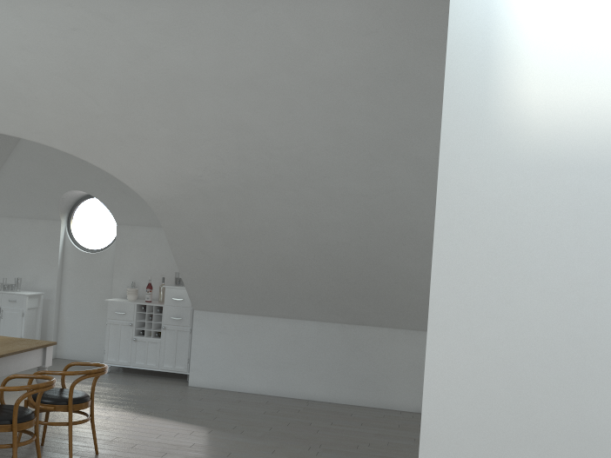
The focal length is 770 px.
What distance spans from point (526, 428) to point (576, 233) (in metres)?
0.91

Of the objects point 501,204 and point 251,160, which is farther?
point 251,160

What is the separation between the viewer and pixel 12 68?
6.38 meters

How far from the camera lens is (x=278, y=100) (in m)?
6.23

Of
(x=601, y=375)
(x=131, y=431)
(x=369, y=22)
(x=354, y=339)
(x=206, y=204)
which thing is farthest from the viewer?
(x=354, y=339)

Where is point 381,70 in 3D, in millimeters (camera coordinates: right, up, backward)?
(565, 1184, -5838)

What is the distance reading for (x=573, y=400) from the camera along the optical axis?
3.53m

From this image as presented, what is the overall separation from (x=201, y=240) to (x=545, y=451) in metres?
4.98

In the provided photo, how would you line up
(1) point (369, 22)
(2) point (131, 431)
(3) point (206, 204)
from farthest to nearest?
(3) point (206, 204) > (2) point (131, 431) > (1) point (369, 22)

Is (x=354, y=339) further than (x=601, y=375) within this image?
Yes

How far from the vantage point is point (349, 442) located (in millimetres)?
7048

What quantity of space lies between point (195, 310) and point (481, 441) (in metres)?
5.92

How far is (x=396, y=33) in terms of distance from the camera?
5.55 metres

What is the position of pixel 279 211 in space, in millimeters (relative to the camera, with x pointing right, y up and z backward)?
(-248, 166, -7369)

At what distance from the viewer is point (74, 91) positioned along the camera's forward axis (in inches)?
256

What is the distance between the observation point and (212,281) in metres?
8.54

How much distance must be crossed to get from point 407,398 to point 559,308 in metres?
5.35

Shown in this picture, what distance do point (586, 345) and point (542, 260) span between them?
1.38 feet

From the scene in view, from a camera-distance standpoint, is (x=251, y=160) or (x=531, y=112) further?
(x=251, y=160)

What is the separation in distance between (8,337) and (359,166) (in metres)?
3.37

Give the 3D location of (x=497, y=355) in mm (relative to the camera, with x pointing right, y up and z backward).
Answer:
(874, -581, -3590)

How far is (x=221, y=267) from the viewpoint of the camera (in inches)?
326

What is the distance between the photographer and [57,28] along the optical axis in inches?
235
